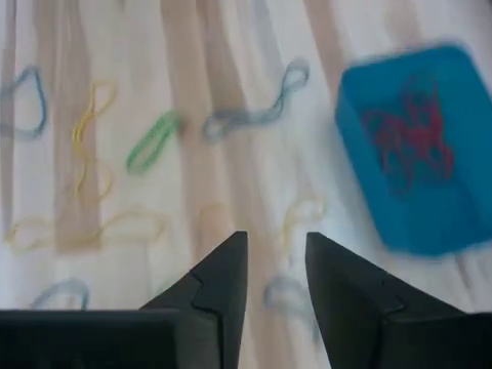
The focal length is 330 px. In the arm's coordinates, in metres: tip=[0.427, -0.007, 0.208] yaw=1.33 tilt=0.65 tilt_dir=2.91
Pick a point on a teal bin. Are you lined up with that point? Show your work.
Teal bin: pixel (440, 154)
Spot straight below the gripper: (258, 273)
Offset right in the picture ≈ 0.192 m
Offset up in the picture ≈ 0.120 m
Picture right, in the arm's axes = (cos(yaw), sin(yaw)) = (cos(1.33), sin(1.33)) = (0.238, 0.971)
Picture up, in the arm's axes = (-sin(yaw), cos(yaw)) = (-0.971, 0.238)
Move = offset right × picture right + offset up × picture up = 0.192 × (0.238, 0.971) + 0.120 × (-0.971, 0.238) = (-0.071, 0.215) m
New position = tip + move = (0.427, -0.007) + (-0.071, 0.215) = (0.356, 0.208) m
Distance to move = √((-0.071)² + 0.215²) = 0.226 m
Lined up (within 0.02 m)? 0.226 ≥ 0.02, so no
